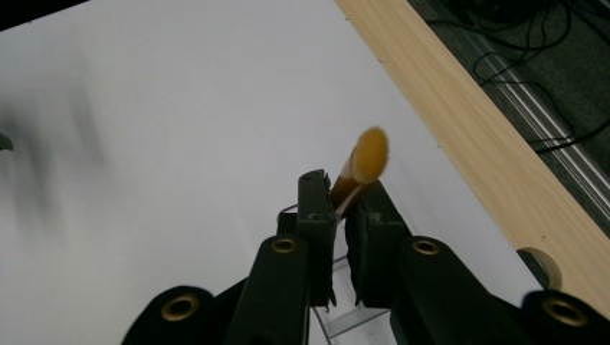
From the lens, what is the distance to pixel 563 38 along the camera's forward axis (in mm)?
1400

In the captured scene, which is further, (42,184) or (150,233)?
(42,184)

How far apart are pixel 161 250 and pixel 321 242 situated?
28.0 cm

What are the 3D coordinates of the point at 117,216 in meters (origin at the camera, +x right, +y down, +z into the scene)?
(-0.195, 0.046, 0.324)

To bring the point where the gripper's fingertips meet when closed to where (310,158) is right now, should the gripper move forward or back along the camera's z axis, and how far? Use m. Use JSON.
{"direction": "forward", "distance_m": 0.222}

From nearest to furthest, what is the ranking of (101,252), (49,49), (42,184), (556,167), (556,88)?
(101,252), (42,184), (49,49), (556,167), (556,88)

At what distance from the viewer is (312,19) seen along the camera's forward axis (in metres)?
0.403

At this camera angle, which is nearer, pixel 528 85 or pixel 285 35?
pixel 285 35

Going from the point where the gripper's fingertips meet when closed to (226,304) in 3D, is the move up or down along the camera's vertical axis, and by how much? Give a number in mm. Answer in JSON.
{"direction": "down", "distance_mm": 19}

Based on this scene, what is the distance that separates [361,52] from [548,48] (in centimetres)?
148.8

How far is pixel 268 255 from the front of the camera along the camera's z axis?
67 millimetres

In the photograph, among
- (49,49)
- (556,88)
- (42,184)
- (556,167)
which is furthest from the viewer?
(556,88)

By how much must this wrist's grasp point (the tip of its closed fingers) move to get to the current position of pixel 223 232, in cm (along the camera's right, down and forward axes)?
(-8.9, 5.3, 19.9)

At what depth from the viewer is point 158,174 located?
13.31 inches

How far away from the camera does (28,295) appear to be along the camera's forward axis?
0.301 metres

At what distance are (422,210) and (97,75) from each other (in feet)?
1.373

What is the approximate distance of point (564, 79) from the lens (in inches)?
52.35

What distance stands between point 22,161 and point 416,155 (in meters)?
0.441

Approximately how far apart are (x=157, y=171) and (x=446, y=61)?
379 mm

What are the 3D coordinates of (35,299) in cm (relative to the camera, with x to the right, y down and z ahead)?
(-25.9, 12.2, 29.9)

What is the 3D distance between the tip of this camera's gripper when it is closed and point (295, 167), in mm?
220

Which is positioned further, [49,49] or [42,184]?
[49,49]

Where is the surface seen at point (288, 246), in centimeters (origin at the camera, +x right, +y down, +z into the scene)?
(-0.4, 1.7, 7.2)

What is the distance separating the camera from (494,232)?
0.998 feet

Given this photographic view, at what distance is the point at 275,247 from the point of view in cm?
7.1

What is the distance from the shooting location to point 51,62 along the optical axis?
0.399m

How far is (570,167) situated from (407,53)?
3.883 ft
